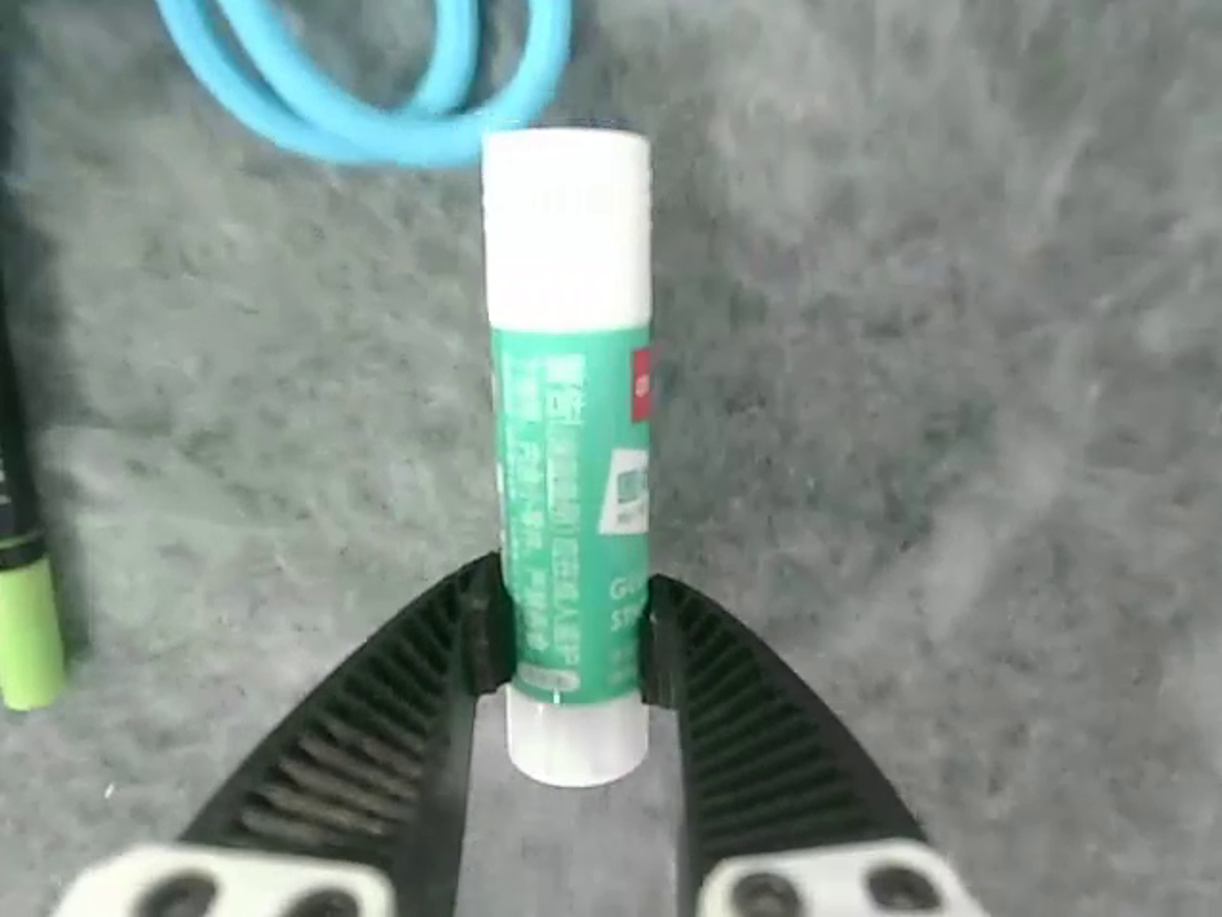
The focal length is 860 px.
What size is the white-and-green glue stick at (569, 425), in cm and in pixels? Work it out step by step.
Actual size ~ 8.9 cm
Opposite edges: (565, 127), (574, 786)
Size in the image = sqrt((574 - 565)**2 + (786 - 127)**2) = 659 px
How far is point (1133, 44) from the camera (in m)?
0.12
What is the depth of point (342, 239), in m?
0.13
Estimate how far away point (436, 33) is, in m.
0.12
